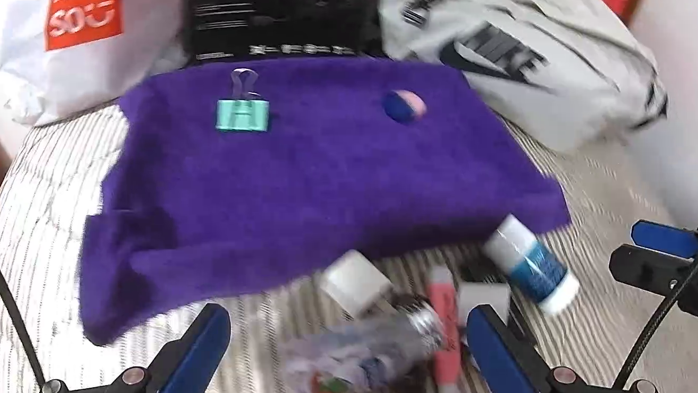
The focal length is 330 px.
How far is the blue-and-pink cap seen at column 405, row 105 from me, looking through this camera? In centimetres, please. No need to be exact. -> 30 centimetres
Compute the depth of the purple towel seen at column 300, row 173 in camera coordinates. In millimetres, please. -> 246 millimetres
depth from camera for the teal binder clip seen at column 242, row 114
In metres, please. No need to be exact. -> 0.26 metres
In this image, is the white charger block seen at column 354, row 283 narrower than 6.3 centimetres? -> Yes
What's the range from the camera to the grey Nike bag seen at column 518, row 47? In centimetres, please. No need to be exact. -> 29 centimetres
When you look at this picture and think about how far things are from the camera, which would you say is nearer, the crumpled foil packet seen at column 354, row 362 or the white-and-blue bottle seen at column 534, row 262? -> The crumpled foil packet
